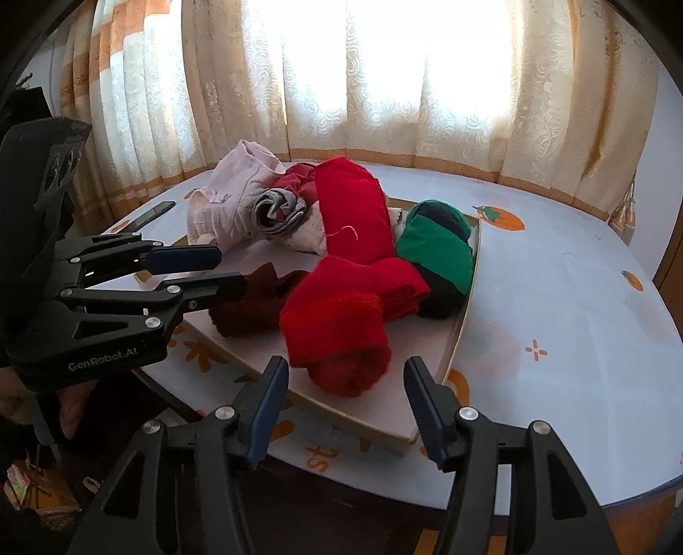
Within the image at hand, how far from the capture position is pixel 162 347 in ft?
0.279

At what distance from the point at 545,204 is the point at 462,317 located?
43.7cm

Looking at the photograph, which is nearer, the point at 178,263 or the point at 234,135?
the point at 178,263

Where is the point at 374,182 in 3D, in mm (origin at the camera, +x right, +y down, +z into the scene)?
(24, -92, 201)

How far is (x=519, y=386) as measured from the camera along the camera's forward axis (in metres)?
0.140

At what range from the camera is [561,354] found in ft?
0.493

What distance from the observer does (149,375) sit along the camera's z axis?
15.5 centimetres

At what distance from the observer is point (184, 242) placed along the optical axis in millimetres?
269

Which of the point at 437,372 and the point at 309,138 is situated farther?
the point at 309,138

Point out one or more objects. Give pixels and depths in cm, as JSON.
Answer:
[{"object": "pale blue tablecloth", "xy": [555, 299], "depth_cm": 19.6}, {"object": "bright red roll", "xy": [342, 308], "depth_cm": 12.6}]

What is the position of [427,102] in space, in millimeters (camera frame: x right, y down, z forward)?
(160, -374, 391)

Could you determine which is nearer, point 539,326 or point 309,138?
point 539,326

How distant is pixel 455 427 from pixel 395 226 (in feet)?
0.686

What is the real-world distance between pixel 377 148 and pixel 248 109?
354mm

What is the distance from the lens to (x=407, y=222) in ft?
0.651

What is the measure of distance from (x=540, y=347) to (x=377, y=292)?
0.459 feet

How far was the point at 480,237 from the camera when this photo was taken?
0.235 m

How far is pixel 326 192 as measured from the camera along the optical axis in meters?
0.199
